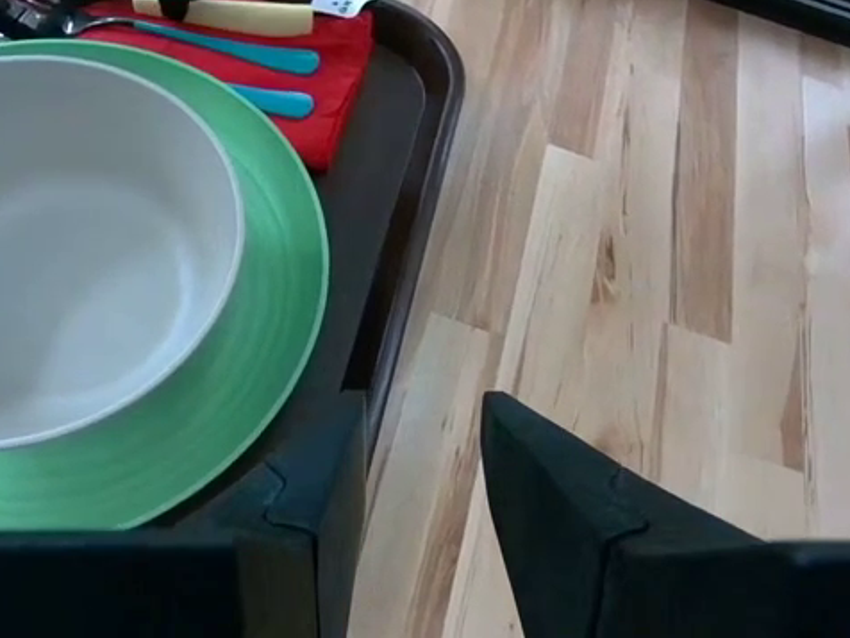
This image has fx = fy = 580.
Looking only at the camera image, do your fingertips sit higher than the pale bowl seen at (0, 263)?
no

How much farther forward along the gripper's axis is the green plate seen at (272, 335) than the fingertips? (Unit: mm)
approx. 148 millimetres

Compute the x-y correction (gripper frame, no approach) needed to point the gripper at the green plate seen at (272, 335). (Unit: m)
0.059 metres left; 0.039 metres down

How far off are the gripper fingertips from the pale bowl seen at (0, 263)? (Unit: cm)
approx. 25.2 centimetres

